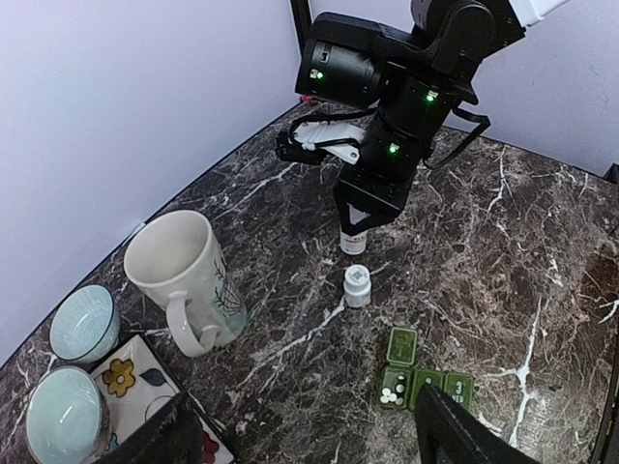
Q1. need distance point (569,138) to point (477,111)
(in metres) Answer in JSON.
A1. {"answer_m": 0.205}

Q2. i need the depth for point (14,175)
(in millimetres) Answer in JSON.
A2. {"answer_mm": 353}

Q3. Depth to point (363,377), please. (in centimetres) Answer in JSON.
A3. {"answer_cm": 30.6}

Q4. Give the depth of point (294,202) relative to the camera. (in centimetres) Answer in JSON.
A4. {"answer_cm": 50.6}

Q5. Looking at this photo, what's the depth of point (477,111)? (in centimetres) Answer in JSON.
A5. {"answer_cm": 59.6}

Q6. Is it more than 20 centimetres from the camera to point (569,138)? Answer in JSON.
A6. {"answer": true}

